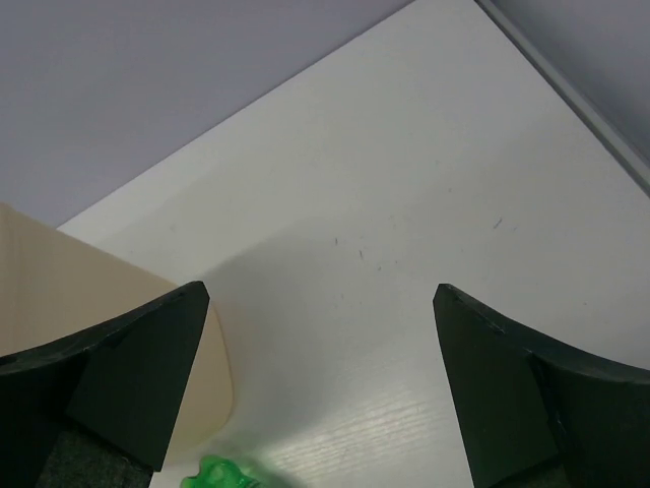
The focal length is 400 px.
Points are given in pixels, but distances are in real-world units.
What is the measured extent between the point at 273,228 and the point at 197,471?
29.2 centimetres

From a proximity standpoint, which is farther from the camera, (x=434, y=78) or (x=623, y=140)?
(x=434, y=78)

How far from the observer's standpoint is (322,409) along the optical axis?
40.7cm

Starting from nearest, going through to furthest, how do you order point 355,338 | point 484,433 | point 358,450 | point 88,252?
point 484,433 < point 88,252 < point 358,450 < point 355,338

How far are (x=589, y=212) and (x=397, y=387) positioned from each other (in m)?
0.246

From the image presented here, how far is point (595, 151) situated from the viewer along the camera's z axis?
388 millimetres

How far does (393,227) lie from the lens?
45.0 cm

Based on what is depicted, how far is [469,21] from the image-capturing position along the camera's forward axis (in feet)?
1.677

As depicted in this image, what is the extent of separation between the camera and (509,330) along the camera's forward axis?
96 mm

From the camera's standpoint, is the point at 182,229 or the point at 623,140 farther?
the point at 182,229

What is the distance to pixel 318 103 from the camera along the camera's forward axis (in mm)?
569

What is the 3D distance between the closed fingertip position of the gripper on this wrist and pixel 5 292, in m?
0.240

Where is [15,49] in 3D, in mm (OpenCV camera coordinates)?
(-376, -226, 467)

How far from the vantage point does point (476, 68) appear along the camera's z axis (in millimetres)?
480

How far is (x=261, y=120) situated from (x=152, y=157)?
207 millimetres

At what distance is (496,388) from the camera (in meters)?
0.091

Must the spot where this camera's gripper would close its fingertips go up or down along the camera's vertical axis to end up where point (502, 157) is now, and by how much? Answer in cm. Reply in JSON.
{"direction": "up", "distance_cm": 10.9}

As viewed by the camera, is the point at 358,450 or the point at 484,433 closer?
the point at 484,433

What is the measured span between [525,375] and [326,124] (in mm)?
508

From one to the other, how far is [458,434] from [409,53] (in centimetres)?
46.1

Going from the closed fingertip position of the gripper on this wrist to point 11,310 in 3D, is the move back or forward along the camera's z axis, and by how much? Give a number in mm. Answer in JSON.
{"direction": "forward", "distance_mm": 111}

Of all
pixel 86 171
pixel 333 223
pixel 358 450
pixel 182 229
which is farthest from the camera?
pixel 86 171

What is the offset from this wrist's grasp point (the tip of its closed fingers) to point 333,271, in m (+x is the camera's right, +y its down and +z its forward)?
(0.005, 0.016, 0.311)

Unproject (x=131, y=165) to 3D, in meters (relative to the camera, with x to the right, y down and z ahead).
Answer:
(-0.339, -0.127, 0.663)

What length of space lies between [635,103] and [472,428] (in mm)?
410

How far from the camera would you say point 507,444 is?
0.085 meters

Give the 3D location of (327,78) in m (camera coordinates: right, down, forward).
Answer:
(-0.010, -0.236, 0.579)
